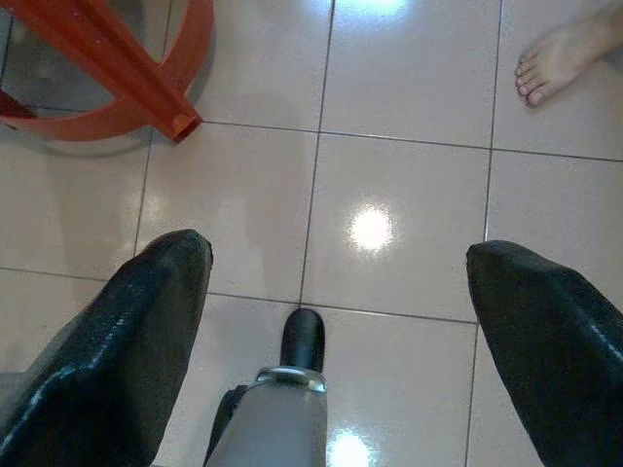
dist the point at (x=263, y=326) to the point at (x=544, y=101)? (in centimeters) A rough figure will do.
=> about 58 centimetres
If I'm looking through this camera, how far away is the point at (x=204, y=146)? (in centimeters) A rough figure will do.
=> about 67 centimetres
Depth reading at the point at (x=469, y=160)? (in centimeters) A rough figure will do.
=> about 64 centimetres
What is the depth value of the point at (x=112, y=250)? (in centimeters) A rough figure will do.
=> about 67 centimetres
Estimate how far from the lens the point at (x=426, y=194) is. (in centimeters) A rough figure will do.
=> about 64 centimetres
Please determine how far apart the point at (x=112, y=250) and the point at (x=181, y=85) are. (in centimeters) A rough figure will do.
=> about 30 centimetres
